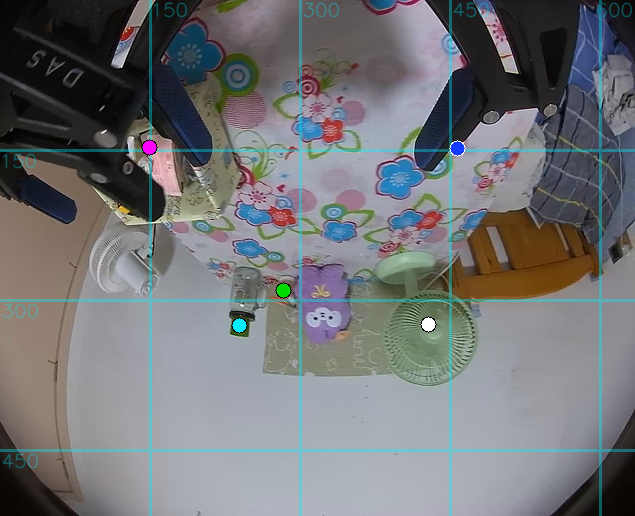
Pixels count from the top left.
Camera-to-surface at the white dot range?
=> The photo places the surface at the white dot at a depth of 43.5 centimeters.
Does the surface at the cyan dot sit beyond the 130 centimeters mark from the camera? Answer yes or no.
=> No.
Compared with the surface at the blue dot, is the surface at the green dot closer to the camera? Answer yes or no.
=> No.
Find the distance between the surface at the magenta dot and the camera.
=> The camera sees the surface at the magenta dot at a depth of 23.7 centimeters.
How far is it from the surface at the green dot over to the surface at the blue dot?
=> The distance separating the surface at the green dot and the surface at the blue dot is roughly 55.6 centimeters.
